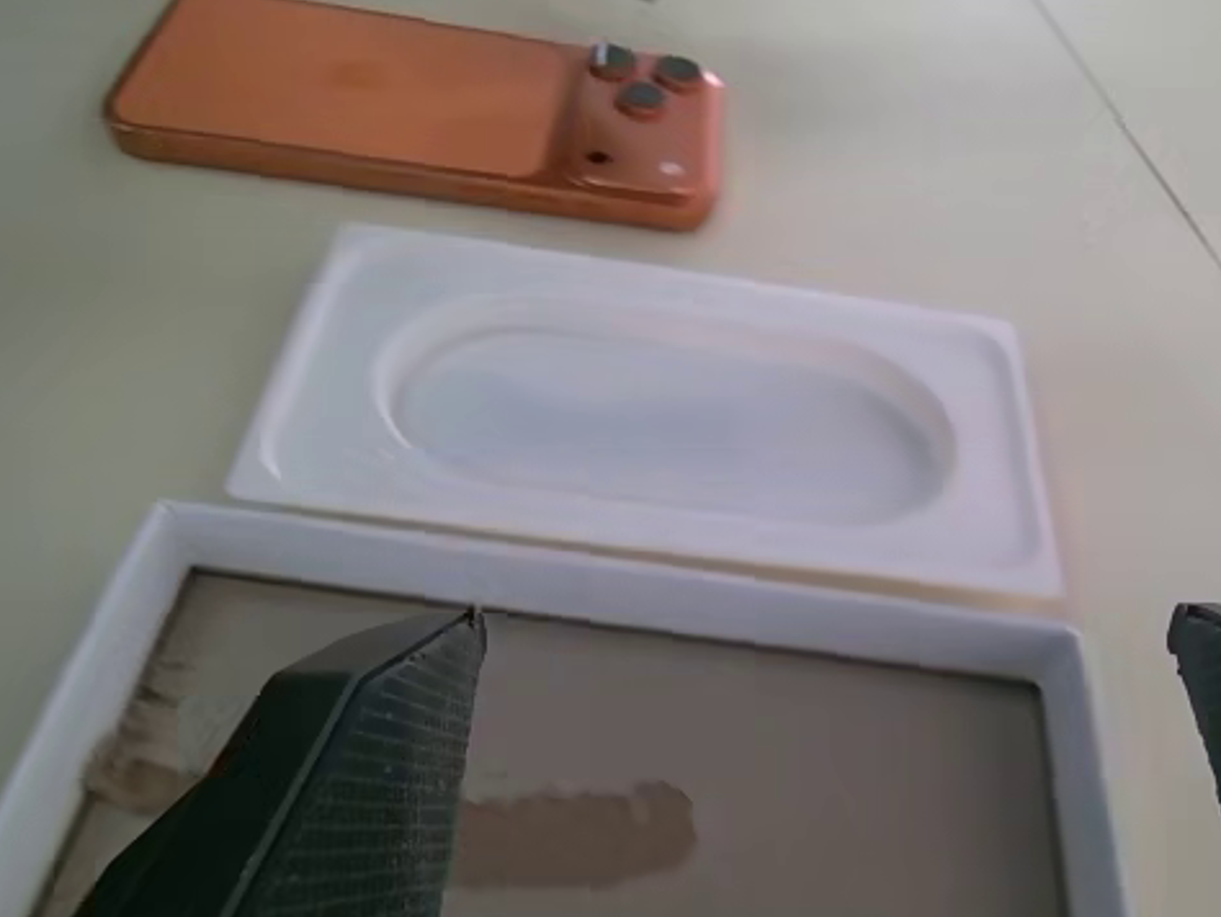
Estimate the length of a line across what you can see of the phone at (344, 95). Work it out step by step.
True span ≈ 16.9 cm
Opposite edges: (127, 65), (719, 147)
Apparent span = √((719 - 127)² + (147 - 65)²) = 598 px
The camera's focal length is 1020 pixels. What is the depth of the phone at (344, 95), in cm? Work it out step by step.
Depth = focal length × true span / apparent span = 1020 × 16.9 / 598 = 28.8 cm
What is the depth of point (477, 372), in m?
0.244
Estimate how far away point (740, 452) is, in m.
0.244
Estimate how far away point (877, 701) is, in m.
0.204
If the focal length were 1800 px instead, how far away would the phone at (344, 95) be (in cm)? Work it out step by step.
Depth = focal length × true span / apparent span = 1800 × 16.9 / 598 = 50.9 cm
